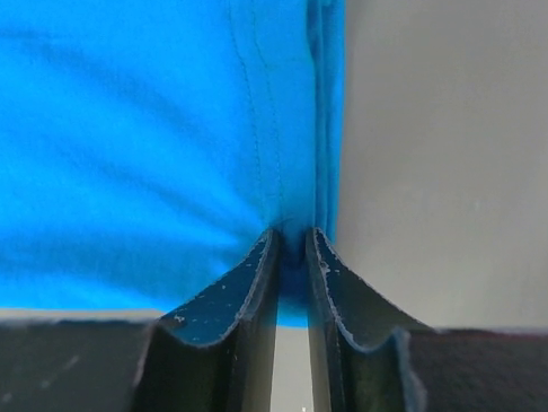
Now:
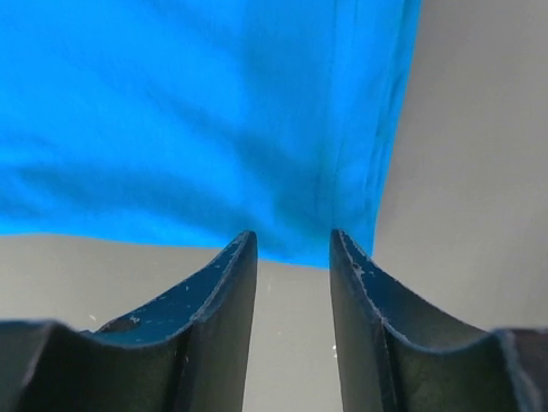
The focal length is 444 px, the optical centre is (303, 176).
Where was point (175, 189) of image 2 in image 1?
[106, 250]
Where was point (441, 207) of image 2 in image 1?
[403, 250]
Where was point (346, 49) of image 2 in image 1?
[267, 88]
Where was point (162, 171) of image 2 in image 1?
[90, 232]
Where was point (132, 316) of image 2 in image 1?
on the gripper
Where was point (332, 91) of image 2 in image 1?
[259, 136]
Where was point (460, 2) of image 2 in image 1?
[393, 25]
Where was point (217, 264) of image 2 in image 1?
on the gripper
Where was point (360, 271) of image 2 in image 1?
on the gripper
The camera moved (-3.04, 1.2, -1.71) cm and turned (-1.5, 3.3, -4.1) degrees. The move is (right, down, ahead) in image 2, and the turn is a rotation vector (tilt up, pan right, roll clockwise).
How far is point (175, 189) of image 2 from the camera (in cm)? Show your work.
In image 1: (106, 250)
Lens distortion: small
Corrected for the turn = (106, 250) rotated by (1.5, -3.3, 4.1) degrees = (71, 224)
Parallax in x = 71 − 175 = -104 px
Pixels from centre = 71 − 303 = -232 px
Depth = (focal length × move right − pixels from centre × move ahead) ÷ parallax = (444 × (-3.04) − (-232) × (-1.71)) ÷ (-104) = (-1349.76 − 396.72) ÷ (-104) = -1746.48 ÷ (-104) = 16.8 cm
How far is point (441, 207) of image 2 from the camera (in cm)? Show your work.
In image 1: (403, 250)
Lens distortion: small
Corrected for the turn = (403, 250) rotated by (1.5, -3.3, 4.1) degrees = (371, 243)
Parallax in x = 371 − 441 = -70 px
Pixels from centre = 371 − 303 = 68 px
Depth = (focal length × move right − pixels from centre × move ahead) ÷ parallax = (444 × (-3.04) − 68 × (-1.71)) ÷ (-70) = (-1349.76 − (-116.28)) ÷ (-70) = -1233.48 ÷ (-70) = 17.6 cm
